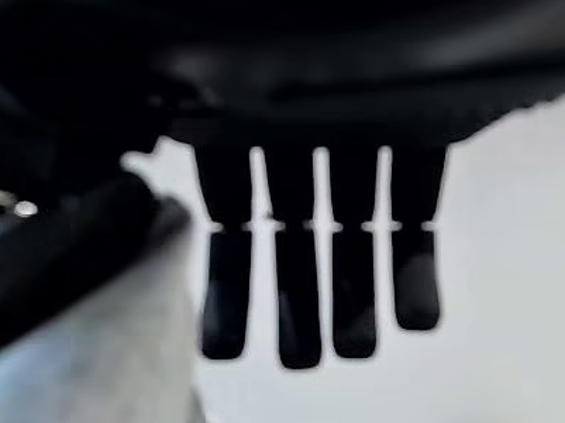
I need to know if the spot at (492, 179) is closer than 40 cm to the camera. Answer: no
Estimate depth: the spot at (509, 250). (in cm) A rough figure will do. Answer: It's 44 cm away.
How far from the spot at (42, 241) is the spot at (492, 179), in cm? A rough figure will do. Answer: approx 50 cm
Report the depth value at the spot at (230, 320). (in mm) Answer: Close to 106 mm.
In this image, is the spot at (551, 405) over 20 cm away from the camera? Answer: yes
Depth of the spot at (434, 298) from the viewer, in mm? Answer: The depth is 100 mm.
